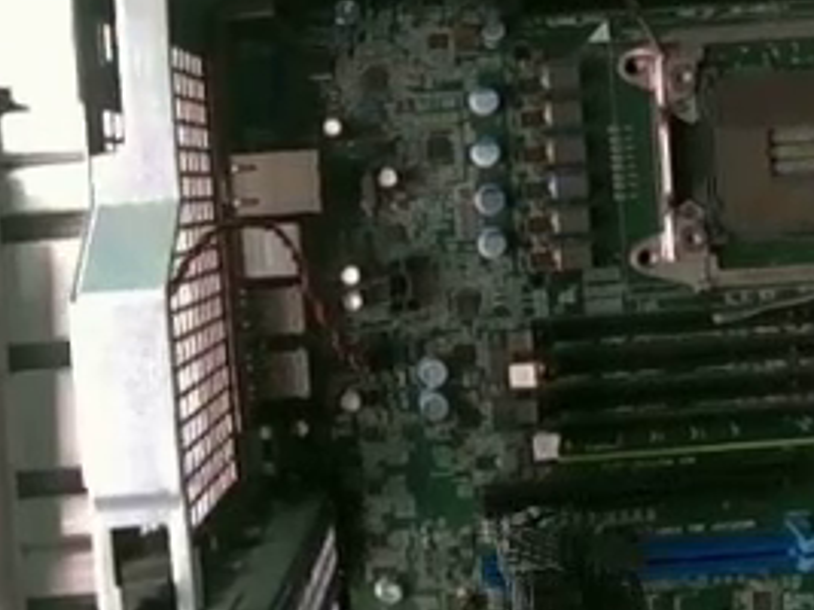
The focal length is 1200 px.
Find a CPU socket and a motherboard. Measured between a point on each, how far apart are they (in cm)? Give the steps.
CPU socket: at (791, 126), depth ≈ 35.0 cm
Motherboard: at (757, 254), depth ≈ 35.2 cm
Difference in the image plane ≈ 3.9 cm
Depth difference = 35.2 - 35.0 = 0.2 cm
Straight-line distance = √(difference in the image plane² + depth difference²) = √(3.9² + 0.2²) = 3.9 cm
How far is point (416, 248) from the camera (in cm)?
35.1
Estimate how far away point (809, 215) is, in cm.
35.1
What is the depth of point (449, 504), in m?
0.353
